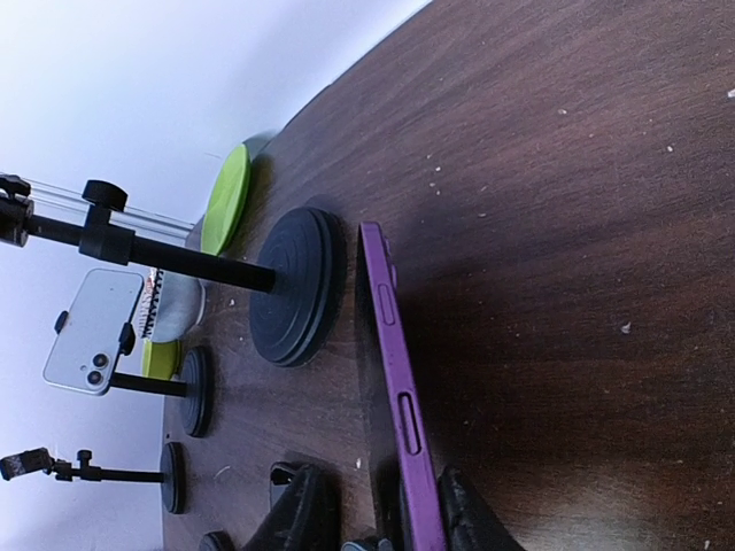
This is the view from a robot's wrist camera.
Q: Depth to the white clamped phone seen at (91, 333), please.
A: 29.9 centimetres
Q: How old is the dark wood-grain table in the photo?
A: Can't tell from the photo
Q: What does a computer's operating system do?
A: It manages the computer's hardware and lets other programs run.
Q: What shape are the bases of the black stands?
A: The bases are round, like thick discs.
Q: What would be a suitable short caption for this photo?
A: Phones and stands on a wooden table
